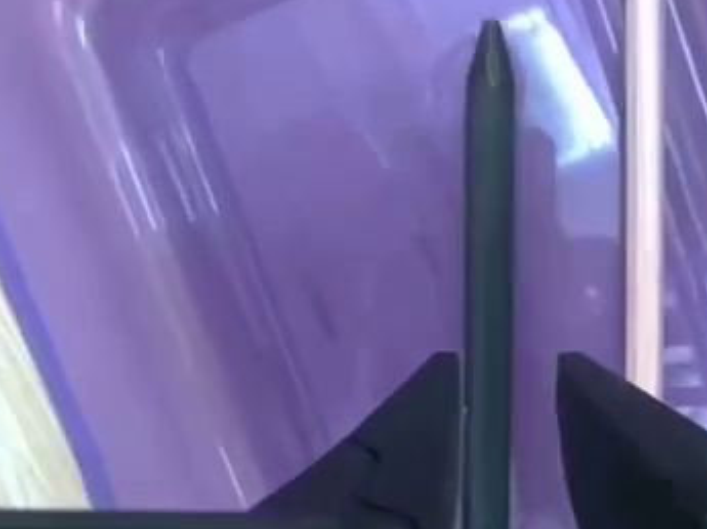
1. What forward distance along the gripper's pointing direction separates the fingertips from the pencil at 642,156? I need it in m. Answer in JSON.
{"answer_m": 0.032}
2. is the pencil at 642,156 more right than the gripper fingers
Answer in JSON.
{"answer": true}
